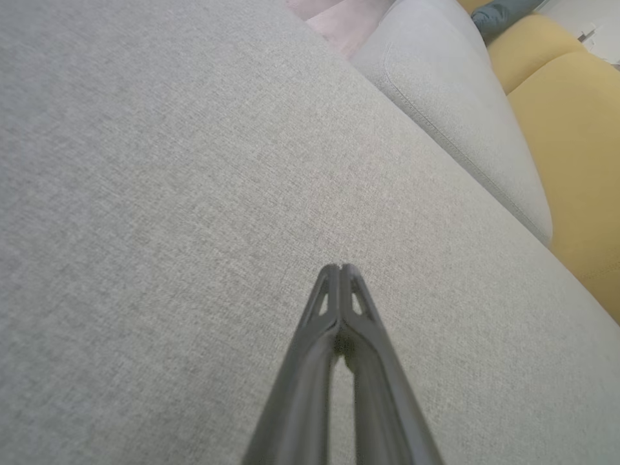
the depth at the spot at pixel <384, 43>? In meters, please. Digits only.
0.653
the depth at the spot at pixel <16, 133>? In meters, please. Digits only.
0.131
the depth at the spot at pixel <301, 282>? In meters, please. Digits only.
0.160
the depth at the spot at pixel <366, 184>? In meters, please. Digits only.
0.229
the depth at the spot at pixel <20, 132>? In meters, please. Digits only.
0.132
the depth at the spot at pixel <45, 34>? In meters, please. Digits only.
0.164
